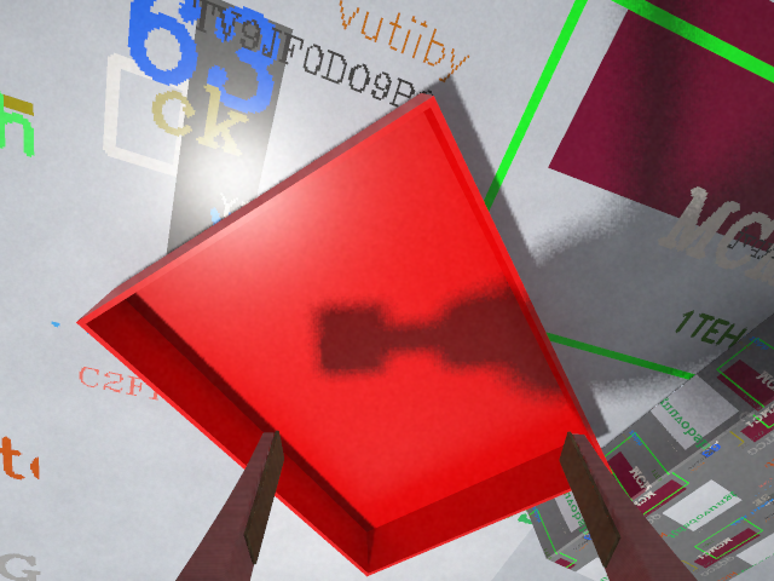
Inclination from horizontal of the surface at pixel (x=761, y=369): 90°
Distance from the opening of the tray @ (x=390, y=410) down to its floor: 2.2 centimetres
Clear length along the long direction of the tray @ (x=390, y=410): 18.1 centimetres
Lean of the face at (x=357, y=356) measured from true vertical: 90°
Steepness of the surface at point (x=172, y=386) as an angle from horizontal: 90°
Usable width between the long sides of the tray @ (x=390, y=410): 13.0 centimetres
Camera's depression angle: 62°
